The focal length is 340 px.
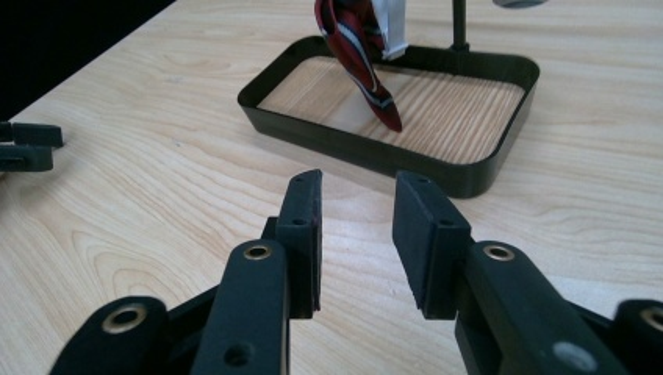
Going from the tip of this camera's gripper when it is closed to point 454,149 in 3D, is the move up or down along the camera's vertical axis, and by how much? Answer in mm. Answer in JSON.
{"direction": "up", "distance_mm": 32}

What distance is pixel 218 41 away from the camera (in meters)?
0.431

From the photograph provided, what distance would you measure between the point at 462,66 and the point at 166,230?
0.786 feet

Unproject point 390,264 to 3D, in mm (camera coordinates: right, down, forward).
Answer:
(32, 41, 180)

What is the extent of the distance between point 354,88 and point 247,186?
11.4 cm

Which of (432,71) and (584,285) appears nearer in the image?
(584,285)

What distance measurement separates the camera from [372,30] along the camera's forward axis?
0.646 feet

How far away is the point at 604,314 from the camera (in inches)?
5.53

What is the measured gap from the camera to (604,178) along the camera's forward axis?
0.177 meters

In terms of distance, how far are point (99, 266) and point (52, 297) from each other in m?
0.035

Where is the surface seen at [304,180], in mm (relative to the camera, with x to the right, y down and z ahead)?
(-8, -2, 101)

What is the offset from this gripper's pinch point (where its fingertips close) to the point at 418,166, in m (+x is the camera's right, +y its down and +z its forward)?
(0.040, -0.021, 0.076)

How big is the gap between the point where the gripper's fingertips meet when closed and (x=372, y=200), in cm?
9.8

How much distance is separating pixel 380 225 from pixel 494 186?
0.068m

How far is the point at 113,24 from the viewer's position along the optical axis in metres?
0.743

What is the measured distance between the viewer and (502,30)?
28.0 cm

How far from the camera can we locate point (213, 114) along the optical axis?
1.056 ft

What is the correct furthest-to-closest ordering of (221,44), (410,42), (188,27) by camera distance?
(188,27)
(221,44)
(410,42)

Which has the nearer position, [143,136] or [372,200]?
[372,200]

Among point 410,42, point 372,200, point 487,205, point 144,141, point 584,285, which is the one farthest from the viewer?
point 144,141

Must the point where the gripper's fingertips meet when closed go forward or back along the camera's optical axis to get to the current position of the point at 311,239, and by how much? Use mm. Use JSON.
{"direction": "back", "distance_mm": 35}

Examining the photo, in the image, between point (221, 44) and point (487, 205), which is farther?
point (221, 44)

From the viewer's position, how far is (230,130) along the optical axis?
0.298 m

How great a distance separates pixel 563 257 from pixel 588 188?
4.4 cm

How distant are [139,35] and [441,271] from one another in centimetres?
61.6

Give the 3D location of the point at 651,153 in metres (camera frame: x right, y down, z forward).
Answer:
(0.170, -0.018, 0.178)

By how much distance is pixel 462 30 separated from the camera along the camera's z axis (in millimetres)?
218
